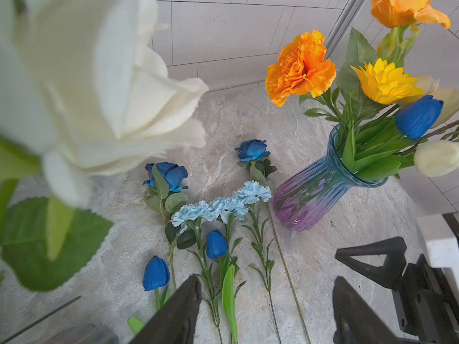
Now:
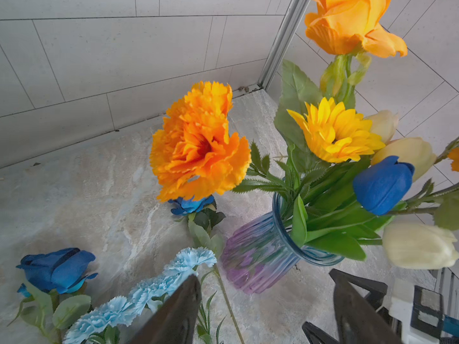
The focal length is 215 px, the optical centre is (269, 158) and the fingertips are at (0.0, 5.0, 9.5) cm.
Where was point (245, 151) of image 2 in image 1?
[333, 70]
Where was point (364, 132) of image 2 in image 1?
[409, 85]
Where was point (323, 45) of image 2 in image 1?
[383, 20]
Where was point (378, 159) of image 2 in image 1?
[417, 98]
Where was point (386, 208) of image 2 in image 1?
[419, 131]
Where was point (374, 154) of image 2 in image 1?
[415, 96]
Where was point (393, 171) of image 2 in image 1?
[426, 103]
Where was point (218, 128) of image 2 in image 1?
[320, 53]
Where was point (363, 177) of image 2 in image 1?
[403, 110]
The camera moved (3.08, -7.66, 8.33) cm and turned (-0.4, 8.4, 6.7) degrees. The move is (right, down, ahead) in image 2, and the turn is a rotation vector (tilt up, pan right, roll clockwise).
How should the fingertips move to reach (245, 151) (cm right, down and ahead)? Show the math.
In image 1: (333, 70)
Lens distortion: small, but non-square pixels can throw off triangulation
Depth by eye ≈ 11.1 cm
Right of the camera = (x - centre x) * depth / focal length = (245 - 269) * 11.1 / 215 = -1.2 cm
Down from the camera = (y - centre y) * depth / focal length = (151 - 158) * 11.1 / 215 = -0.4 cm
Offset = (right, down, depth) - fingertips = (-1.2, -0.4, 11.1) - (0.0, 5.0, 9.5) = (-1.2, -5.4, 1.6) cm
Would closing now pinch that exact spot? no
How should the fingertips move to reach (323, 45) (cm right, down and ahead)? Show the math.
In image 1: (383, 20)
Lens distortion: small, but non-square pixels can throw off triangulation
Depth by eye ≈ 18.4 cm
Right of the camera ≈ 4.6 cm
Down from the camera ≈ -9.0 cm
Offset = (right, down, depth) - fingertips = (4.6, -9.0, 18.4) - (0.0, 5.0, 9.5) = (4.6, -14.0, 8.9) cm
Would closing now pinch that exact spot? no
